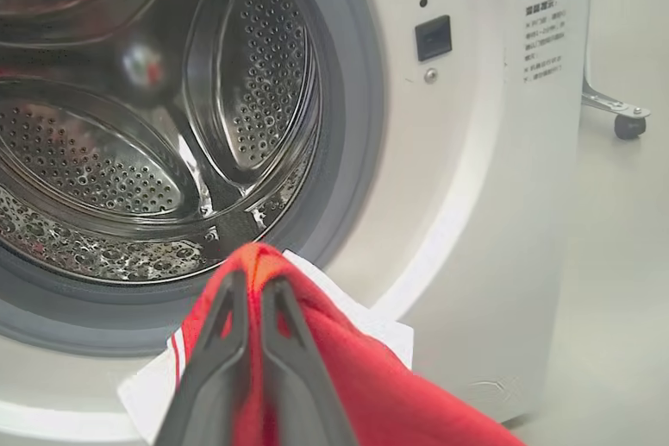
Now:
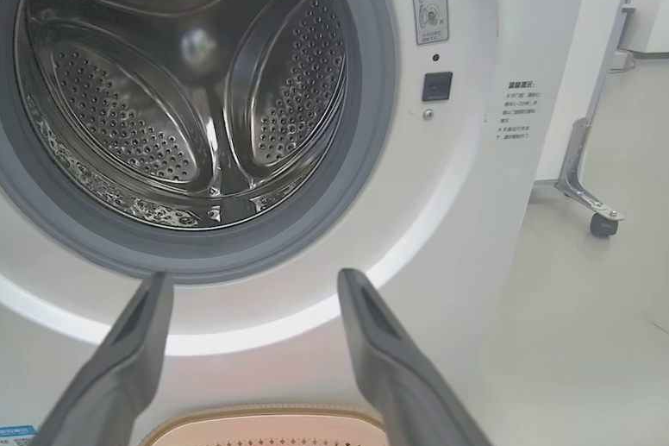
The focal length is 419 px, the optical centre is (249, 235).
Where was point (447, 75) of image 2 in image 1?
[443, 20]
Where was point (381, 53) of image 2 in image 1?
[353, 17]
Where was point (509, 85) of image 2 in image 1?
[527, 12]
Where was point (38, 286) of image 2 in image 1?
[31, 398]
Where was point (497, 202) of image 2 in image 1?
[539, 156]
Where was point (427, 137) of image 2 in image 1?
[436, 101]
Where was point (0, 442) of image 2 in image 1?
out of view
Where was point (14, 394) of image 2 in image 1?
out of view
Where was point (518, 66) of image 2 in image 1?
out of view
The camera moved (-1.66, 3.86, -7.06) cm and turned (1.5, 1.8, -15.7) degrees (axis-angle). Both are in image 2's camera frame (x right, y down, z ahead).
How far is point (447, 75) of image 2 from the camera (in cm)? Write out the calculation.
Match in image 1: (443, 20)
Lens distortion: small
Corrected for the turn = (443, 20) rotated by (-1.5, -1.8, 15.7) degrees = (473, 94)
Shift in x = 473 − 447 = 26 px
Pixels from centre = 473 − 249 = 224 px
Depth = (focal length × move right − pixels from centre × move ahead) / shift = (419 × (-1.66) − 224 × (-7.06)) / 26 = (-695.54 − (-1581.44)) / 26 = 885.9 / 26 = 34.1 cm
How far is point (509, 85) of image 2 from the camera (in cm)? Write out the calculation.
Match in image 1: (527, 12)
Lens distortion: too large to triangulate
Depth by eye ≈ 32.3 cm
